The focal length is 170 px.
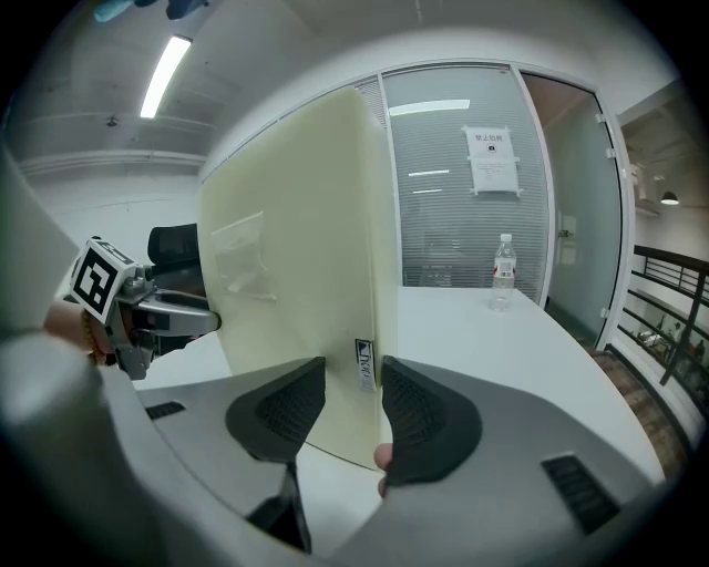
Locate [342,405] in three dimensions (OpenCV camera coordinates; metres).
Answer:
(-0.010, 0.094, 0.109)

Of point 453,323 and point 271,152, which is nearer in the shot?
point 271,152

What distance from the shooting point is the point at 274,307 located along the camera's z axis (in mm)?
114

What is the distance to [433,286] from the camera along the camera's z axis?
1.172 m

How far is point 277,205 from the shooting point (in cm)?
9.7

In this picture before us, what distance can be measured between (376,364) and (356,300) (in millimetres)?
42

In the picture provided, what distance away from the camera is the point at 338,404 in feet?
0.362

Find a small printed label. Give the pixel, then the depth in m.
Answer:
(365, 367), 0.097 m

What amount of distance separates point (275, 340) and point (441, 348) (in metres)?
0.329

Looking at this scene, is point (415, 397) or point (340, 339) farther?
point (340, 339)

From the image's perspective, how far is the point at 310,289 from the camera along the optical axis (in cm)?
10.0

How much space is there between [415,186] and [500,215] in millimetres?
597

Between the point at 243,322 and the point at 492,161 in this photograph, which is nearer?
the point at 243,322

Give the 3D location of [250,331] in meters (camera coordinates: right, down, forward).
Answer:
(-0.093, 0.045, 0.132)

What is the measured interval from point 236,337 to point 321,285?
123mm

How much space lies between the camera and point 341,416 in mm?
112

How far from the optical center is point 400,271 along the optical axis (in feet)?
4.028

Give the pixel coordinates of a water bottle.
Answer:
[504, 260]

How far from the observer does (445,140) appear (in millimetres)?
854
